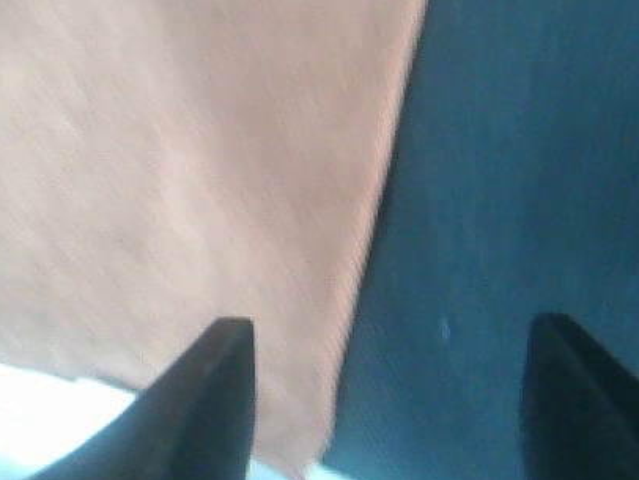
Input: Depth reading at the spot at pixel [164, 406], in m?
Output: 0.090 m or so.
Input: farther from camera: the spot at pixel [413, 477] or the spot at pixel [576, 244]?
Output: The spot at pixel [413, 477], by depth.
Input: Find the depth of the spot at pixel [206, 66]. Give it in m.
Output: The spot at pixel [206, 66] sits about 0.225 m away.
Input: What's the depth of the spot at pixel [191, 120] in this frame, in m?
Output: About 0.232 m.
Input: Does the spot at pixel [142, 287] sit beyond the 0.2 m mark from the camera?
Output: Yes.
